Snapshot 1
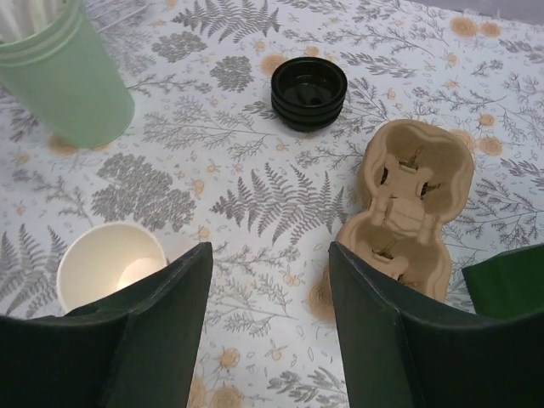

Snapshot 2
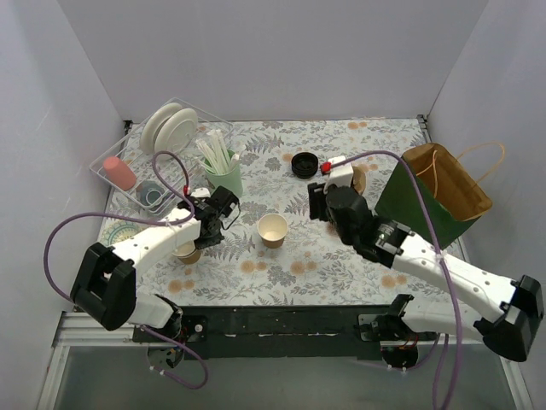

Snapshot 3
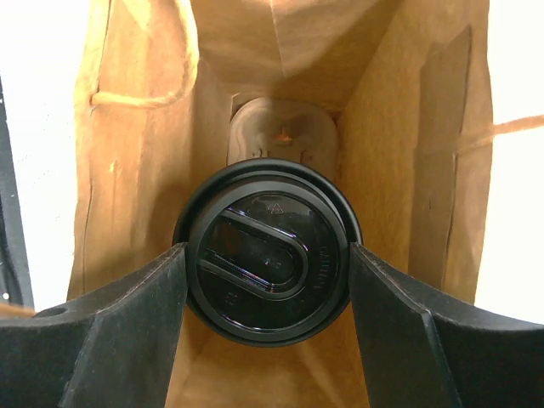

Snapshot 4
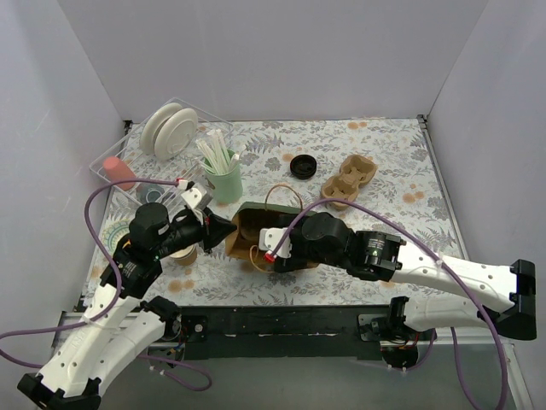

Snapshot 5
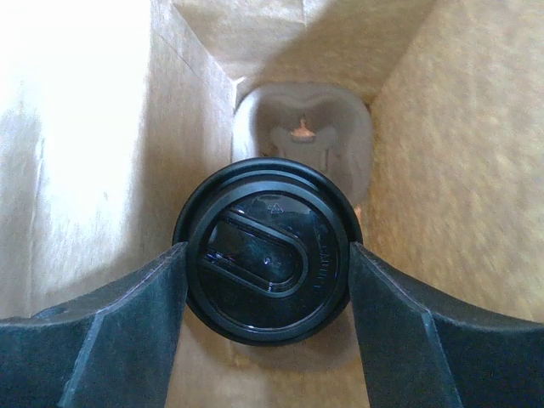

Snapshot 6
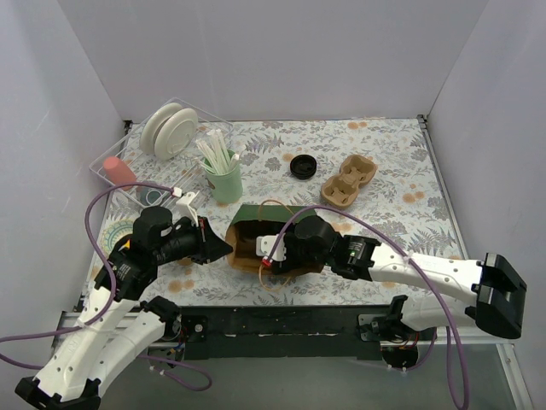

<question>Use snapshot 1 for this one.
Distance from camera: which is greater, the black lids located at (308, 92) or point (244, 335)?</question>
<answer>black lids located at (308, 92)</answer>
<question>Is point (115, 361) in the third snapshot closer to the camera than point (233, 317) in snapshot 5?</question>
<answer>Yep</answer>
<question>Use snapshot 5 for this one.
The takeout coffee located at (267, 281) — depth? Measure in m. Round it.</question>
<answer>0.14</answer>
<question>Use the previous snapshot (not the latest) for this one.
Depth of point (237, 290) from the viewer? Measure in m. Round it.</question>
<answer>0.14</answer>
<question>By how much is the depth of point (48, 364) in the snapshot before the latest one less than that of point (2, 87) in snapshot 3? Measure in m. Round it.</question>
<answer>0.24</answer>
